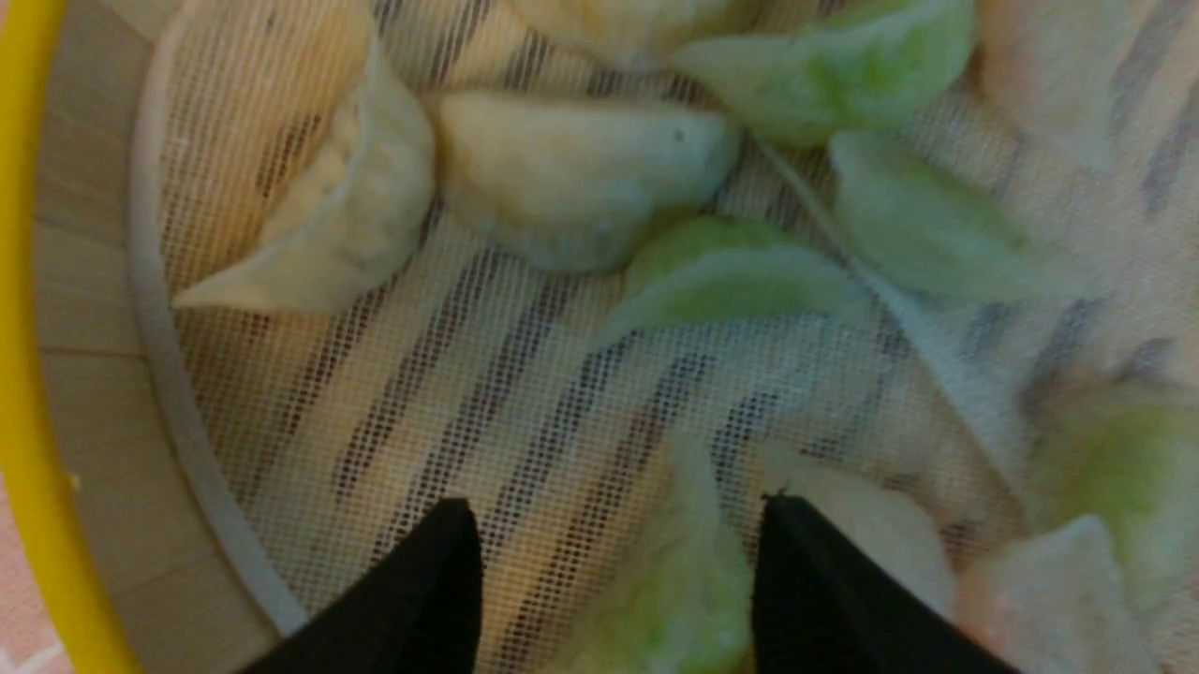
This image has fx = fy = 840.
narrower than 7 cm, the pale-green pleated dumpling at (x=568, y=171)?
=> yes
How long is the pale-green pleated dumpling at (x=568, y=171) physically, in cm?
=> 4.7 cm or so.
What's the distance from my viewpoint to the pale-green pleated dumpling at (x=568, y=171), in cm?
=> Around 13.8 cm.
